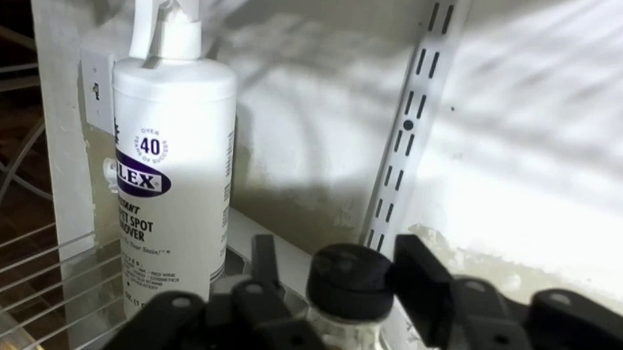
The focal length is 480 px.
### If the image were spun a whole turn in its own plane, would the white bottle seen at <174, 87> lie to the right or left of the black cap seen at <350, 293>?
Left

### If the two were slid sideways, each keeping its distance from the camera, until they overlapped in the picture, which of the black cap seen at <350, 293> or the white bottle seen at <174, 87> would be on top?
The black cap

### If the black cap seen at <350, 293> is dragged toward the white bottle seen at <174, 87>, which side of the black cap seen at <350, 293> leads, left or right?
Left

